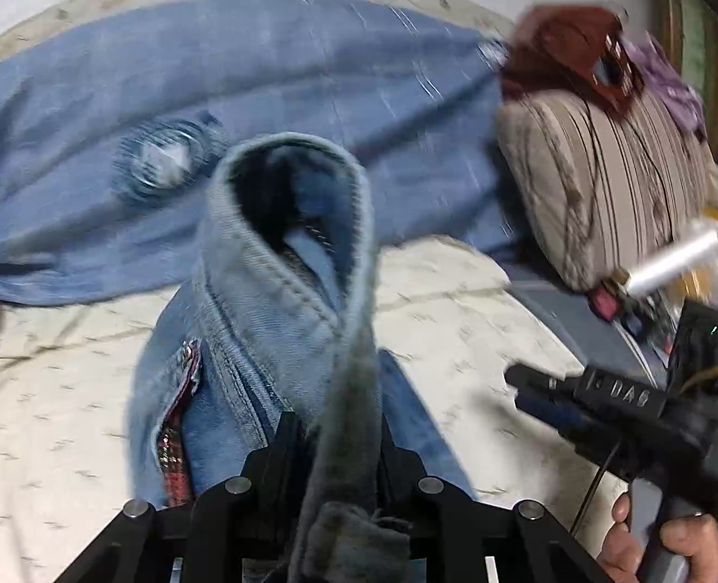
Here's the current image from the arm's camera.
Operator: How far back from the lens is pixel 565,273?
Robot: 18.4 inches
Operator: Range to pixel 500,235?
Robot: 22.4 inches
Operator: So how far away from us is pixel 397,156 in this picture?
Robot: 18.9 inches
